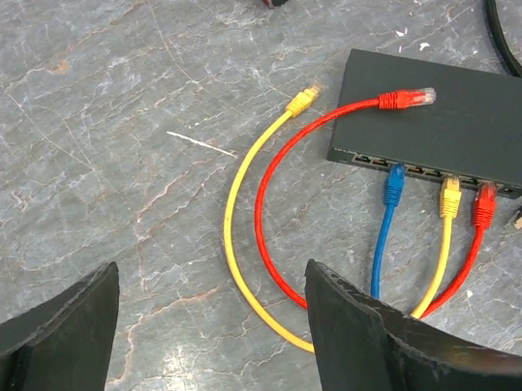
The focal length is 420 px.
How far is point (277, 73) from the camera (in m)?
0.40
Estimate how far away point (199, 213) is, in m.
0.36
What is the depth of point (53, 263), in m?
0.36
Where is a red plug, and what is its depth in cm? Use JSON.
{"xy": [401, 99], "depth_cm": 33.5}
